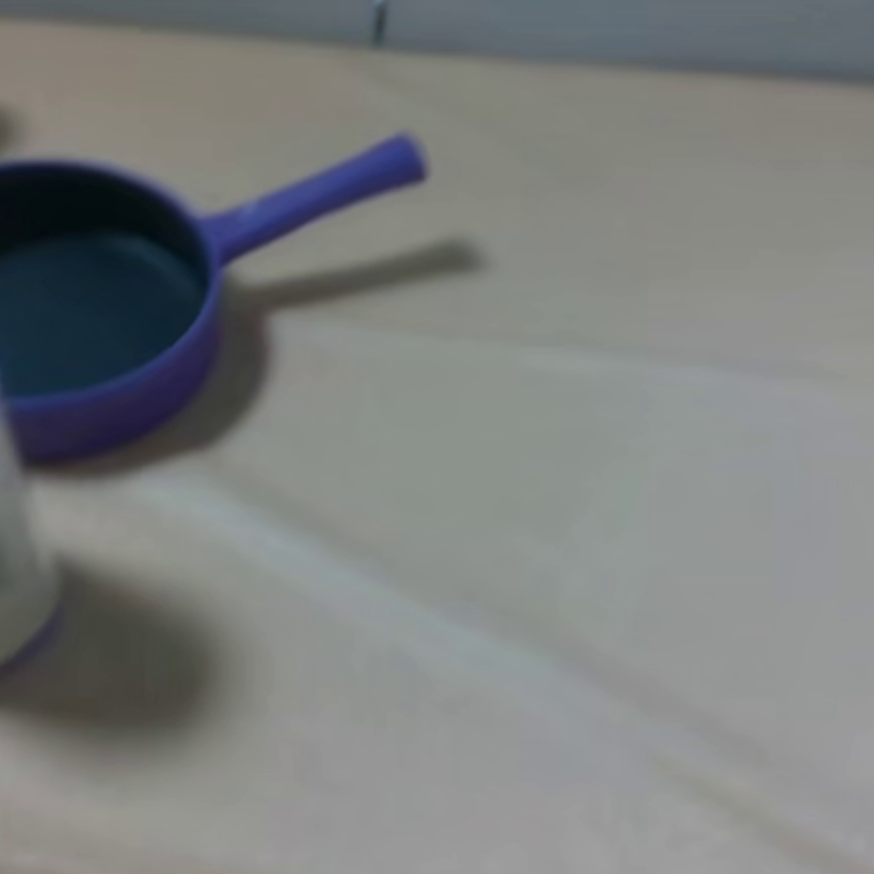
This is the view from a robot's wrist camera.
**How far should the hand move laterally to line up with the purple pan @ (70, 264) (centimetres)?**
Left 14.1cm

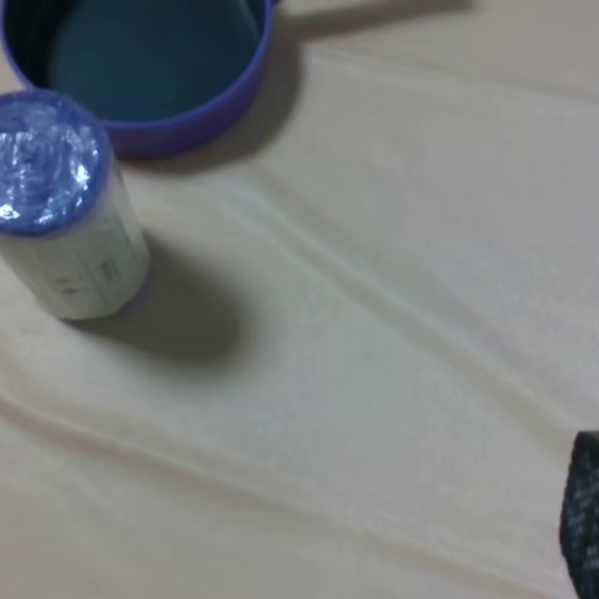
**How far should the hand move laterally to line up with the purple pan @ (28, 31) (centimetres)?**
Left 12.2cm

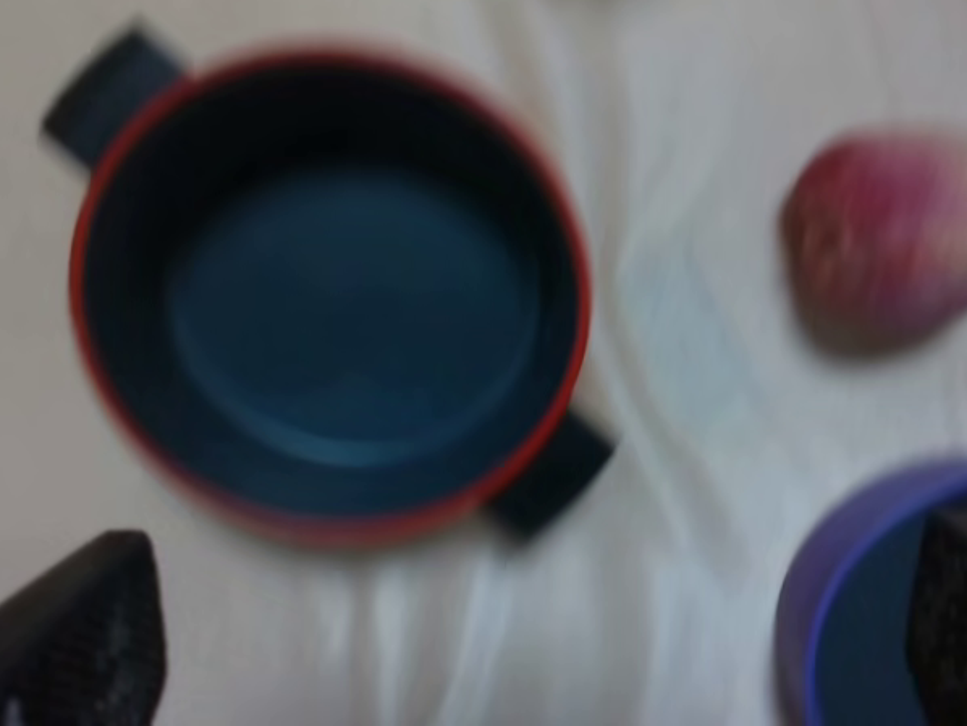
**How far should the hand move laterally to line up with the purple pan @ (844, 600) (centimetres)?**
Right 12.2cm

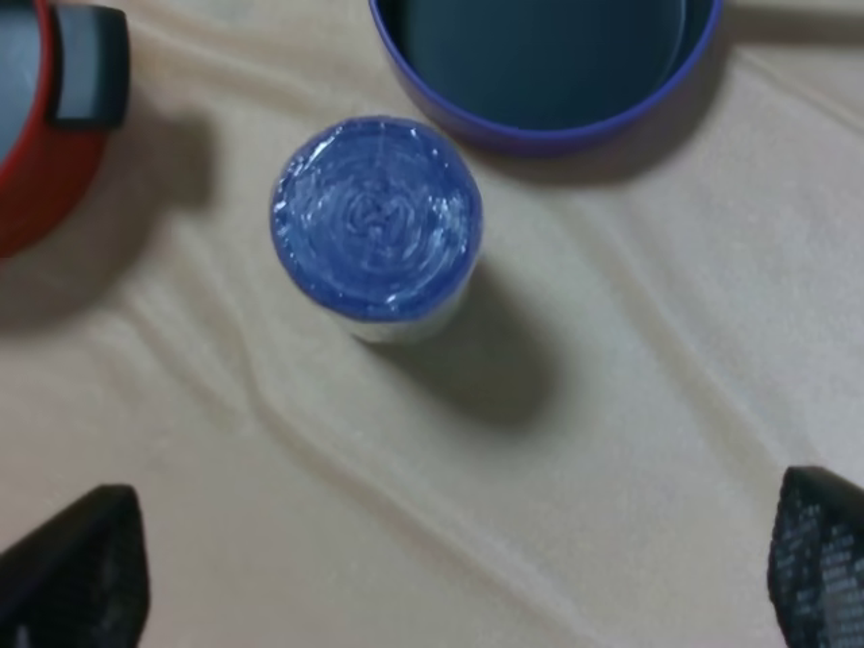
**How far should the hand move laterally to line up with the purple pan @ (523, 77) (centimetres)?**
Right 3.7cm

